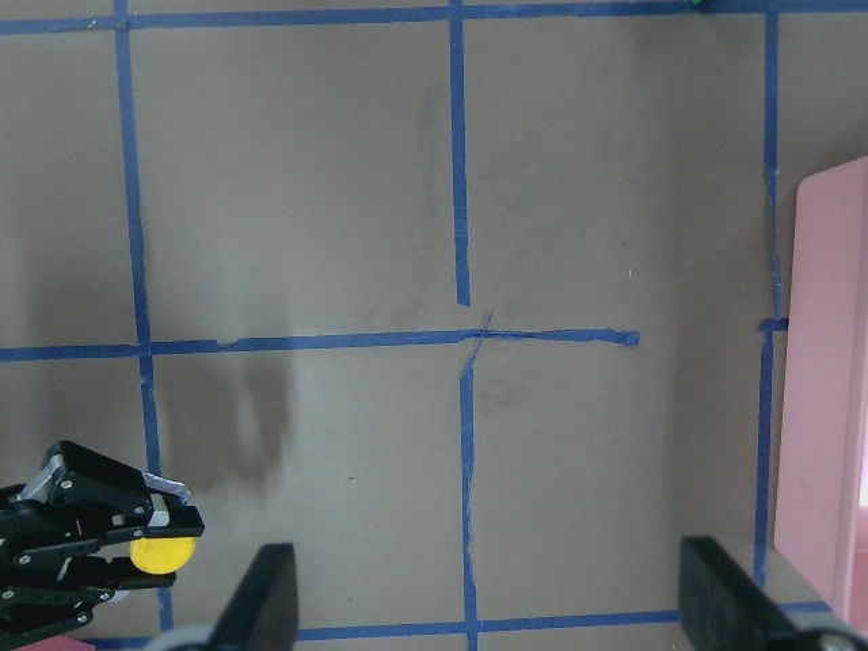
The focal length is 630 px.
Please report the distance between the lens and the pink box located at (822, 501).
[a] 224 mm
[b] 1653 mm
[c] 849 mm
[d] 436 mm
[d] 436 mm

